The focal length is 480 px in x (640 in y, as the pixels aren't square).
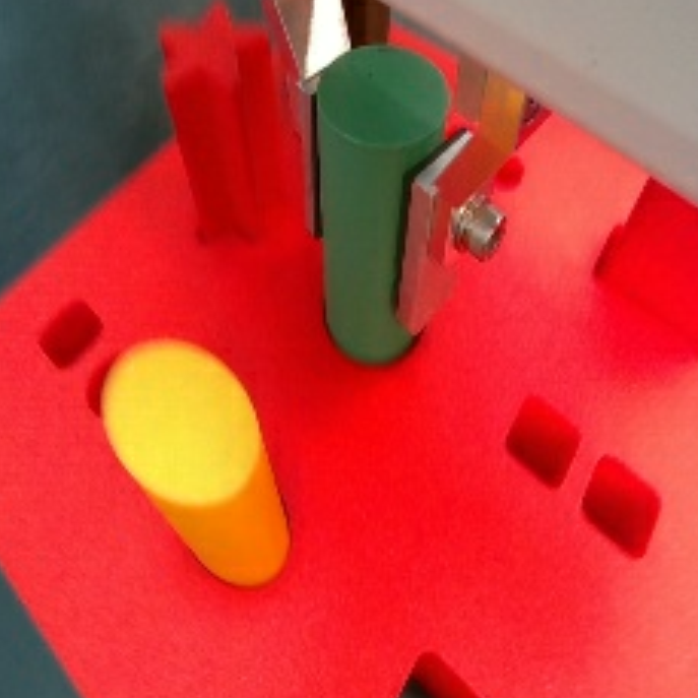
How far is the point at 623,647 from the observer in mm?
123

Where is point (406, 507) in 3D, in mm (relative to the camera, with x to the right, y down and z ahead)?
(17, 34, 138)

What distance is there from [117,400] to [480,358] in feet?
0.362

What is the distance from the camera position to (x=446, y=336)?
0.532 feet

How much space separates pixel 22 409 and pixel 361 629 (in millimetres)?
119

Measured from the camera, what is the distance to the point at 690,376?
0.155 m

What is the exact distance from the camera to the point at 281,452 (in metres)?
0.145

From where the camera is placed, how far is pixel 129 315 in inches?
6.55

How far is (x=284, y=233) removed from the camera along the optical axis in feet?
0.596

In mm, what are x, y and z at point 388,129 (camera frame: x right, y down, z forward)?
(9, -39, 112)

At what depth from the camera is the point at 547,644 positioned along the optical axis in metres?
0.123

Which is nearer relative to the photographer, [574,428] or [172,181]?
[574,428]

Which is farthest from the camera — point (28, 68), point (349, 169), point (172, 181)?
point (28, 68)

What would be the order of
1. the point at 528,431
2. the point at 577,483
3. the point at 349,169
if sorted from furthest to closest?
the point at 528,431, the point at 577,483, the point at 349,169

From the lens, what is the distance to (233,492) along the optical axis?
0.089 metres

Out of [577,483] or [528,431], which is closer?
[577,483]

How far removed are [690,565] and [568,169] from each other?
0.119 meters

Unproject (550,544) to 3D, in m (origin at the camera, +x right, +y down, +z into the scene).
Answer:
(0.056, 0.041, 0.134)

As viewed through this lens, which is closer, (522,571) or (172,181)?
(522,571)

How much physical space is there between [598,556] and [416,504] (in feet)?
0.168

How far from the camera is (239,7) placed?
0.954 feet

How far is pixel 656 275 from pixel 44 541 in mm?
197

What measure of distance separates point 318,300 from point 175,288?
0.052 metres
